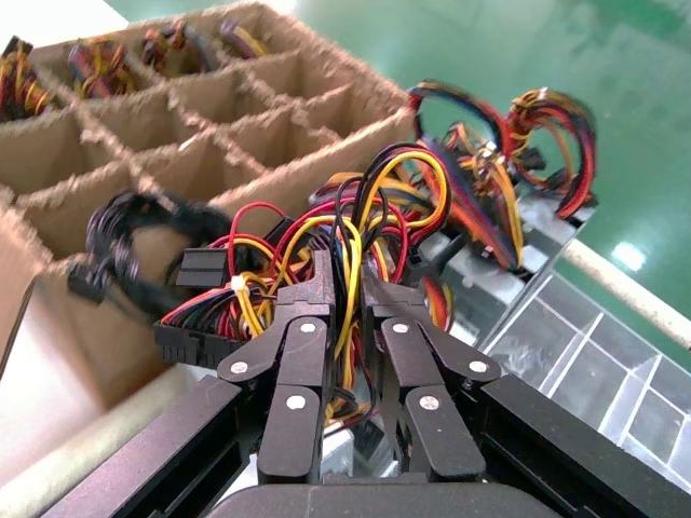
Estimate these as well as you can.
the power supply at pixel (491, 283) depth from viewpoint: 16.5 inches
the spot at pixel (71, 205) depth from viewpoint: 14.2 inches
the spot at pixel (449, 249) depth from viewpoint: 17.2 inches
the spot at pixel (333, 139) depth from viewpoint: 18.4 inches
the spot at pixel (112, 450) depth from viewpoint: 13.4 inches
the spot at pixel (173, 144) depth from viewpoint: 19.4 inches
